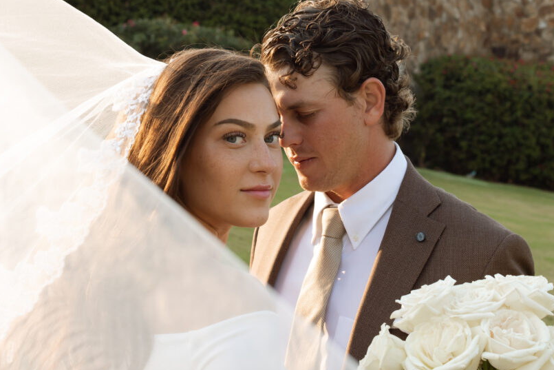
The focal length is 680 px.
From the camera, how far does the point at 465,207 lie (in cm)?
274

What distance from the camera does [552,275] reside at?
23.7 feet

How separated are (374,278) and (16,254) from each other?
133 cm

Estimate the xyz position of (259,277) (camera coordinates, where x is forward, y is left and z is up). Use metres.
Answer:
(3.08, 0.08, -0.42)

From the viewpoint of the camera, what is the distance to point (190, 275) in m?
1.69

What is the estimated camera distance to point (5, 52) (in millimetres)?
1938

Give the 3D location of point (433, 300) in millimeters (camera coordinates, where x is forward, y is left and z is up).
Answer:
(1525, -347, -256)

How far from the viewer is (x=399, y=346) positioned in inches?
60.9

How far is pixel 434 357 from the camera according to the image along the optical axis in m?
1.45

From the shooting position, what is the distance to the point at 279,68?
9.81ft

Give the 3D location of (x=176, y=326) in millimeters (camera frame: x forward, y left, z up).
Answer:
(1628, 241, -340)

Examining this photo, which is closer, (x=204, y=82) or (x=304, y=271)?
(x=204, y=82)

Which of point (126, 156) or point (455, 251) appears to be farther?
point (455, 251)

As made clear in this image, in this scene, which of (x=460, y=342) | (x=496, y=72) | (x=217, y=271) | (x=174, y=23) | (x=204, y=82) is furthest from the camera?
(x=496, y=72)

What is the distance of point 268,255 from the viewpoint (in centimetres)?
310

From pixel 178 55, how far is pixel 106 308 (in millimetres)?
939

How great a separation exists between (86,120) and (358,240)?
4.18ft

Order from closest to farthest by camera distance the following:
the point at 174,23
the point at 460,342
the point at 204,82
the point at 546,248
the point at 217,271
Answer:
1. the point at 460,342
2. the point at 217,271
3. the point at 204,82
4. the point at 546,248
5. the point at 174,23

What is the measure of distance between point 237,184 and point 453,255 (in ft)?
3.10

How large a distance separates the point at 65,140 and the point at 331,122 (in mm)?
1395

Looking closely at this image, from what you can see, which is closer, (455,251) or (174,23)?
(455,251)

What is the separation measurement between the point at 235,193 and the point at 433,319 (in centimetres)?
78

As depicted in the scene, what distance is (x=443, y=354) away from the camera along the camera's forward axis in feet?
4.72
